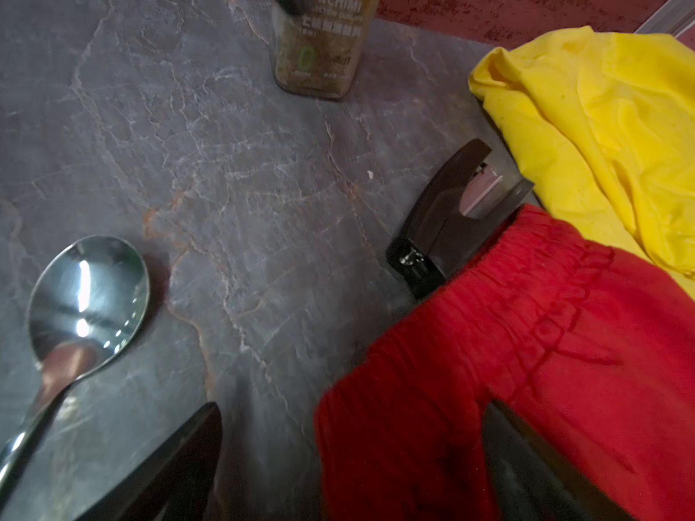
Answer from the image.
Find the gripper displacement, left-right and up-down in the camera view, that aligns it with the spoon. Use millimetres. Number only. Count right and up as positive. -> [-91, 30]
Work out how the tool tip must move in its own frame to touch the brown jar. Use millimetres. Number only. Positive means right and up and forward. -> [-13, 110, 136]
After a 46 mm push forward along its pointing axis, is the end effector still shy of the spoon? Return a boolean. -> False
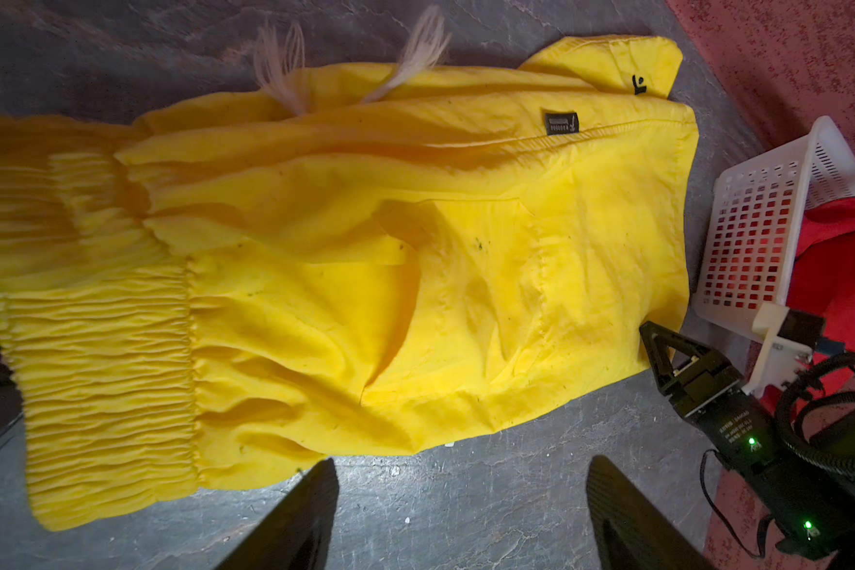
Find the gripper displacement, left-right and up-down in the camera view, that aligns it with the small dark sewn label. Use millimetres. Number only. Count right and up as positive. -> [84, 81]
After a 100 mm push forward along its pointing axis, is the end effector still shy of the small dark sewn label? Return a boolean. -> True
